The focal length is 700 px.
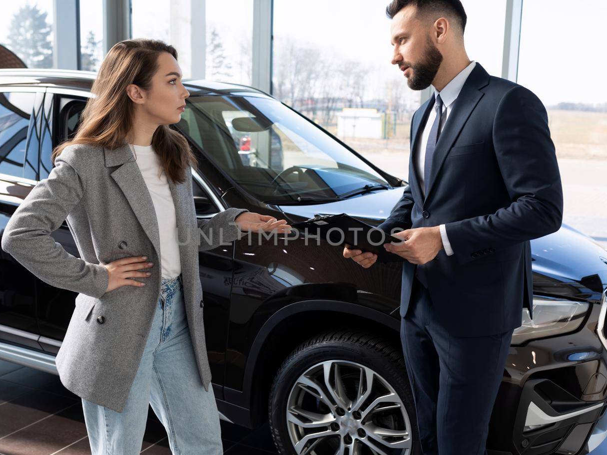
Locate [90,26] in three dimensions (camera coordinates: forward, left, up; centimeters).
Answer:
(697, 214, 202)

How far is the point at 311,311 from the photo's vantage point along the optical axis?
256 centimetres

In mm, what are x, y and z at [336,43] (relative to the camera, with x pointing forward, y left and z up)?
(5867, -273, 1543)

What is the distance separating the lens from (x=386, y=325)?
2.43 m

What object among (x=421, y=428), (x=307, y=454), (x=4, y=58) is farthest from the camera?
(x=4, y=58)

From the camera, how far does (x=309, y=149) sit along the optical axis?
338cm

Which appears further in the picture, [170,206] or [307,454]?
[307,454]

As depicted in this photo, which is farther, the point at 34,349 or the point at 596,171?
the point at 596,171

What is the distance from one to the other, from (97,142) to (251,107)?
1614 mm

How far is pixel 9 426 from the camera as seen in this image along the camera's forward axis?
10.7 ft

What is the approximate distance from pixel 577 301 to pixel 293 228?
1032mm

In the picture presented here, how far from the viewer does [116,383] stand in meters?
1.84

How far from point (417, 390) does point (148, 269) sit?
92 centimetres

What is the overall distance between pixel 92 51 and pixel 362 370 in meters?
5.61

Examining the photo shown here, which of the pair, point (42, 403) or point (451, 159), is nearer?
point (451, 159)

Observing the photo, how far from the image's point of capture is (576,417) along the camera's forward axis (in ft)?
7.76

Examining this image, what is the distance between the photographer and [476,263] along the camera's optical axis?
191 cm

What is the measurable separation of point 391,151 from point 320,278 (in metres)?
3.43

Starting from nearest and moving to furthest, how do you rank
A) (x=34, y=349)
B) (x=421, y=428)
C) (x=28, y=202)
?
(x=28, y=202) → (x=421, y=428) → (x=34, y=349)

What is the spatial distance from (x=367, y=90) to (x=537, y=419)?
12.9ft

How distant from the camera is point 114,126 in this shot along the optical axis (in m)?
1.86

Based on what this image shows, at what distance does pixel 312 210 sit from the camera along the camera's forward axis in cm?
281

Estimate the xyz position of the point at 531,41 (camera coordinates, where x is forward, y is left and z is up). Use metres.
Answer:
(5.09, -1.65, 1.35)
